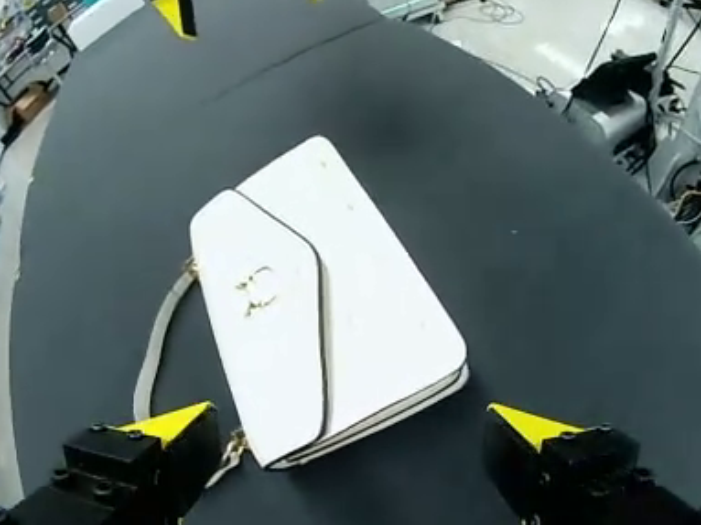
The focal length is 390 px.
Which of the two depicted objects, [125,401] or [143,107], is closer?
[125,401]

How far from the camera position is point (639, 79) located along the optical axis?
2.622 ft

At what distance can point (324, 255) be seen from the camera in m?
0.235

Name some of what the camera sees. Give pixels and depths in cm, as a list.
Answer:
- bag (319,293): 21.6 cm

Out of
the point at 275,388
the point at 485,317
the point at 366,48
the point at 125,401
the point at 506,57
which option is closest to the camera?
the point at 275,388

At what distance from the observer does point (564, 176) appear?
0.949 feet

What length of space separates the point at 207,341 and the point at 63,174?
19.28 inches

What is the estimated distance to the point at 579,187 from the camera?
28.1cm

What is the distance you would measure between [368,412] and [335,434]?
0.021 metres

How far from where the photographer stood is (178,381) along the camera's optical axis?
0.921ft

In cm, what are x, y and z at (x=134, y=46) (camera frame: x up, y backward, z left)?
(55.1, -75.6, 54.2)

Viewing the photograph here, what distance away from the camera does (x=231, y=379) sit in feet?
0.716

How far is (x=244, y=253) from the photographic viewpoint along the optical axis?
0.250m

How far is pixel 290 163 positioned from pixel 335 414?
0.182 m

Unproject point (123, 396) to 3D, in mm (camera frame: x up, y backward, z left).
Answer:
(-116, -285, 201)

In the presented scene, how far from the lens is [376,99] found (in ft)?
1.274

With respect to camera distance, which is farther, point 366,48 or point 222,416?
point 366,48

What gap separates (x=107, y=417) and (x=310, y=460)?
199 millimetres
